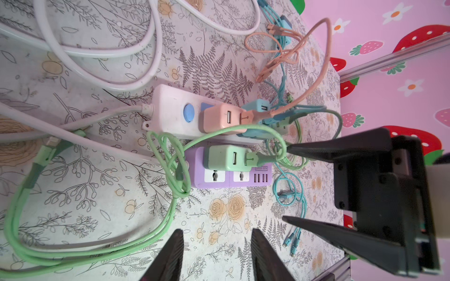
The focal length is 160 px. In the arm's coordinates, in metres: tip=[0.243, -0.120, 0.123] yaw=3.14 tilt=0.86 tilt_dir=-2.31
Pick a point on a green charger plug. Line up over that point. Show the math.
Green charger plug: pixel (226, 158)
Where the gripper would land: (155, 205)
Error right in the picture ≈ 0.046 m
Error up in the picture ≈ 0.049 m
Picture right, in the arm's axes = (cos(yaw), sin(yaw)) = (cos(3.14), sin(3.14)) = (-1.000, 0.002)
Picture up, in the arm's axes = (-sin(yaw), cos(yaw)) = (-0.002, -1.000)
Move = error right × picture right + error up × picture up = 0.046 × (-1.000, 0.002) + 0.049 × (-0.002, -1.000) = (-0.046, -0.049) m
New position = tip + move = (0.243, -0.120) + (-0.046, -0.049) = (0.197, -0.169) m
Length of the move = √((-0.046)² + (-0.049)²) = 0.067 m
Lined up before moving (within 0.02 m)? 0.067 ≥ 0.02, so no
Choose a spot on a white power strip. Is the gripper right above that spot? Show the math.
White power strip: pixel (170, 109)
Where the gripper would land: (155, 205)
Error right in the picture ≈ 0.001 m
Error up in the picture ≈ 0.100 m
Picture right, in the arm's axes = (cos(yaw), sin(yaw)) = (cos(3.14), sin(3.14)) = (-1.000, 0.002)
Picture up, in the arm's axes = (-sin(yaw), cos(yaw)) = (-0.002, -1.000)
Move = error right × picture right + error up × picture up = 0.001 × (-1.000, 0.002) + 0.100 × (-0.002, -1.000) = (-0.001, -0.100) m
New position = tip + move = (0.243, -0.120) + (-0.001, -0.100) = (0.242, -0.220) m
Length of the move = √((-0.001)² + (-0.100)²) = 0.100 m
Lined up (within 0.02 m)? 0.100 ≥ 0.02, so no
